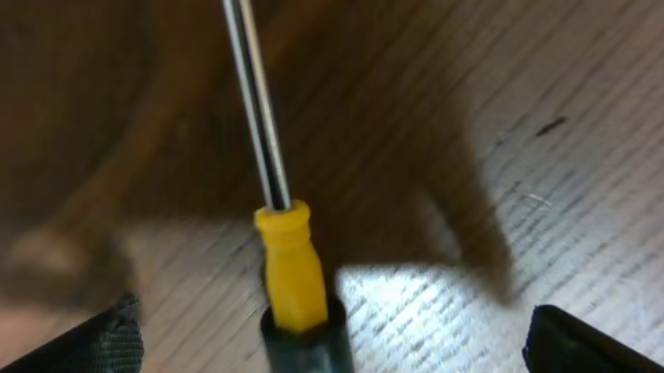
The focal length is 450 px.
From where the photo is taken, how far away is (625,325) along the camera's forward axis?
0.11 metres

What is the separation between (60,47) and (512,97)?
0.283ft

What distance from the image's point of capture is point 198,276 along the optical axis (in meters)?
0.10

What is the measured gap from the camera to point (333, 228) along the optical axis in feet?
0.32

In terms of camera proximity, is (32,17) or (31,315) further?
(31,315)

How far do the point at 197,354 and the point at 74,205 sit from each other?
0.04 metres

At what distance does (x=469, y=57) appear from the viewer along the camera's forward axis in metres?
0.09

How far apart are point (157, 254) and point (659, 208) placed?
10.9 centimetres

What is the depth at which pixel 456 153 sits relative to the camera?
0.299ft

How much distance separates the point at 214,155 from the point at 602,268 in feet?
0.29

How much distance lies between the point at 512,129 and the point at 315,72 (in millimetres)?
41

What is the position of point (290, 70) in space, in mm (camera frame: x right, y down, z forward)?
(-8, -22, 85)

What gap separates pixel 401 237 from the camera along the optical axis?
9.8 centimetres

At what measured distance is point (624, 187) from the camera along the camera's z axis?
0.10m

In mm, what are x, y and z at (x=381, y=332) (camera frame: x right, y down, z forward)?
(12, 34, 106)

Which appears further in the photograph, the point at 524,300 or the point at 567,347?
the point at 524,300

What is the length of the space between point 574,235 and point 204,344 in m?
0.09

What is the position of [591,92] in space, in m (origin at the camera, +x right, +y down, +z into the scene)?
(0.051, -0.018, 0.087)

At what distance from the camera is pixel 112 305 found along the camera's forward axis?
0.10m

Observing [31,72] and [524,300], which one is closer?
[31,72]

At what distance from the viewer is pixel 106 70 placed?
84mm
